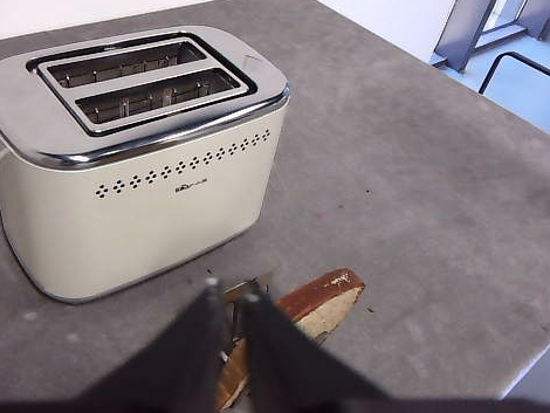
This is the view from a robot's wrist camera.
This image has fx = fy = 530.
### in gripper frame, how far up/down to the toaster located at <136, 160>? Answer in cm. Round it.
down by 4

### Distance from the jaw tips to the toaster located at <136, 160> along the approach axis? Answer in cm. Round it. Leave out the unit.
26

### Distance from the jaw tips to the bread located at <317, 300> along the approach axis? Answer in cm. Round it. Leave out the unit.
21

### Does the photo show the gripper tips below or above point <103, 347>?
above

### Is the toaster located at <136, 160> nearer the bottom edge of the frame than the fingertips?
no

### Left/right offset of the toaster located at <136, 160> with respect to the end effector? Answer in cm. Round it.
left by 7

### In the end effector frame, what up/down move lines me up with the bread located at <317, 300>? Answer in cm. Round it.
down by 13

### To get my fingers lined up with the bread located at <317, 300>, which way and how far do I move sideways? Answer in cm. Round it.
right by 6

